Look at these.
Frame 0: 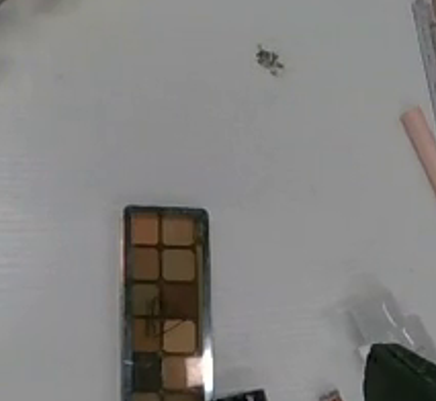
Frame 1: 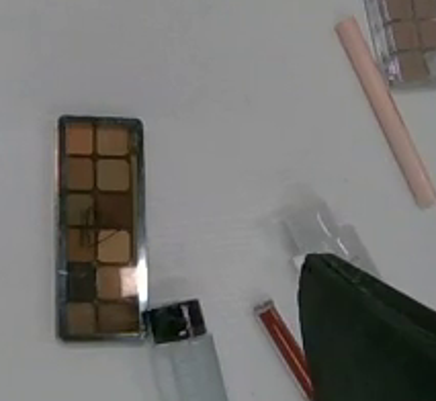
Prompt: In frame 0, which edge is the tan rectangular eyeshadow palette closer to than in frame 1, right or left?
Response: Right

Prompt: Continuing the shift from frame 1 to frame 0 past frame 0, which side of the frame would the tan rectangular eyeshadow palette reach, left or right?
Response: Right

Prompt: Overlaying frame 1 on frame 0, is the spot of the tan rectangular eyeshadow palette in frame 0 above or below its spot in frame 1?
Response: Below

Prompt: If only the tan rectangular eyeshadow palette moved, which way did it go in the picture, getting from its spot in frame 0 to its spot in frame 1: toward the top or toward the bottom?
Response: Toward the top

